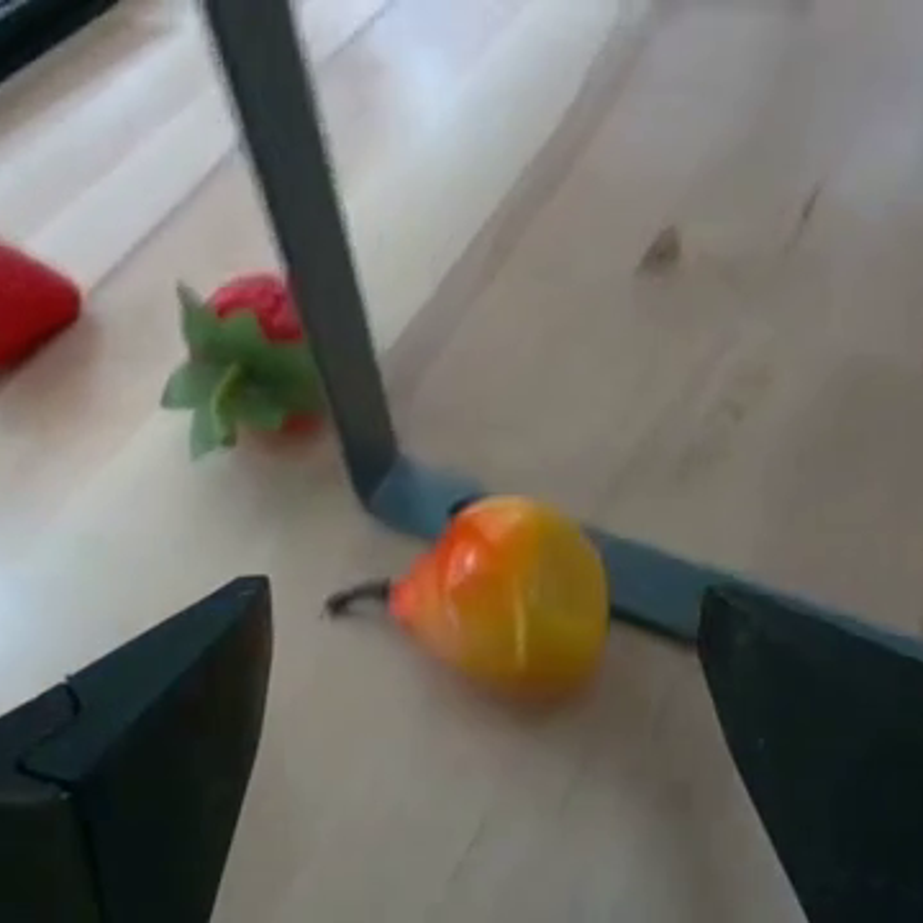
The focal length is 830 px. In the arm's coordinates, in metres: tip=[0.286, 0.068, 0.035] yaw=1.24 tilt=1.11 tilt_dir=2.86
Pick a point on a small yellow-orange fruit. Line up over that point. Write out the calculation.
Small yellow-orange fruit: pixel (501, 596)
Going straight down, the gripper lands at: (494, 693)
Gap right in the image: about 0.001 m
Gap up in the image: about 0.011 m
Image right, in the arm's axes = (cos(yaw), sin(yaw)) = (cos(1.24), sin(1.24)) = (0.325, 0.946)
Image up, in the arm's axes = (-sin(yaw), cos(yaw)) = (-0.946, 0.325)
Move = gap right * image right + gap up * image up = 0.001 * (0.325, 0.946) + 0.011 * (-0.946, 0.325) = (-0.010, 0.005) m
Target = tip + move = (0.286, 0.068) + (-0.010, 0.005) = (0.276, 0.073) m
Distance to move = sqrt((-0.010)^2 + 0.005^2) = 0.011 m
Lined up before moving (within 0.02 m)? 0.011 < 0.02, so yes
